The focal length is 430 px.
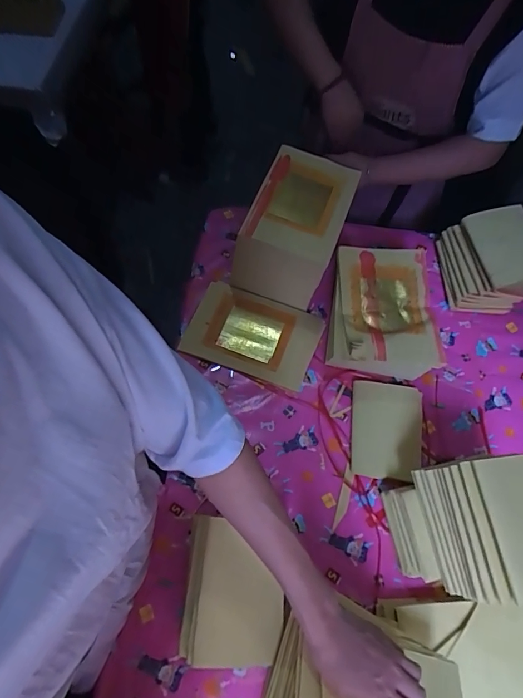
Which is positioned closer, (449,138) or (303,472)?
(303,472)

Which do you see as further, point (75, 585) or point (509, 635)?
point (509, 635)

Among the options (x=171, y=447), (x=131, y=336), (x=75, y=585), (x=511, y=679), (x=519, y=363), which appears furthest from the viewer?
(x=519, y=363)

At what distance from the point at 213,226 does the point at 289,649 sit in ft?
2.498

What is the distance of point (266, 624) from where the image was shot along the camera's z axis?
20.97 inches

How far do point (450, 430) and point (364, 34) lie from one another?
0.768 m

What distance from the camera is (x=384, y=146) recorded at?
3.060 ft

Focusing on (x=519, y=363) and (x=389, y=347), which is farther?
(x=519, y=363)

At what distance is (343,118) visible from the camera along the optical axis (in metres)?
0.955

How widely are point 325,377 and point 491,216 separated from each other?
41.9cm

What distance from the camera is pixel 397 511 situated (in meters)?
0.639

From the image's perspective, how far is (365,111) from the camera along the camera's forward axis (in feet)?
2.911

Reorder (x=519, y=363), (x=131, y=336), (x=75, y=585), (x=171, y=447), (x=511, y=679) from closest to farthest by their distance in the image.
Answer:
(x=75, y=585) < (x=131, y=336) < (x=171, y=447) < (x=511, y=679) < (x=519, y=363)

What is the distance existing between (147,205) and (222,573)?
6.262ft

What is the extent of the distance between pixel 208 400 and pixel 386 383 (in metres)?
0.466

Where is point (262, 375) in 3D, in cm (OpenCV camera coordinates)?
(0.2, 4.8, 78.1)

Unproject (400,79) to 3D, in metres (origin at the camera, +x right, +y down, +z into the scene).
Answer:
(0.278, -0.538, 0.862)

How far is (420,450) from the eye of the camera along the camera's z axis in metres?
0.718

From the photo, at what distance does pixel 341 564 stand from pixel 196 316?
1.587ft

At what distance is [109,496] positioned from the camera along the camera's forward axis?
0.916 ft

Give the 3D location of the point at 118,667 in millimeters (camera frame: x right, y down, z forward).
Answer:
(-192, 430, 581)

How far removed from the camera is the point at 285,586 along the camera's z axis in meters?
0.420

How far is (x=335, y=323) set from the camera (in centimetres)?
76.4
